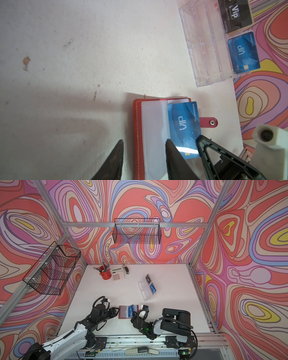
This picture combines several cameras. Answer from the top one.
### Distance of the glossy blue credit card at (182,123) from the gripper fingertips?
around 0.098 m

